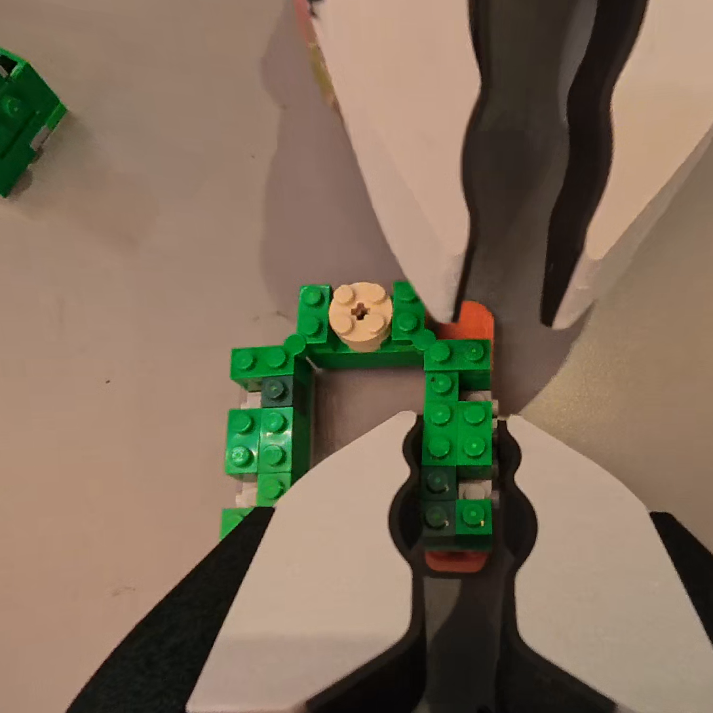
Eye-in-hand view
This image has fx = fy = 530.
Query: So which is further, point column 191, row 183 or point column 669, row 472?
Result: Point column 191, row 183 sits farther back.
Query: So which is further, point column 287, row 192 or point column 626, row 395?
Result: Point column 287, row 192 sits farther back.
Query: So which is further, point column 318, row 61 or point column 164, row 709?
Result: Point column 318, row 61 sits farther back.
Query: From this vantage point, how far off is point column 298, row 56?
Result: About 0.187 m from the camera.
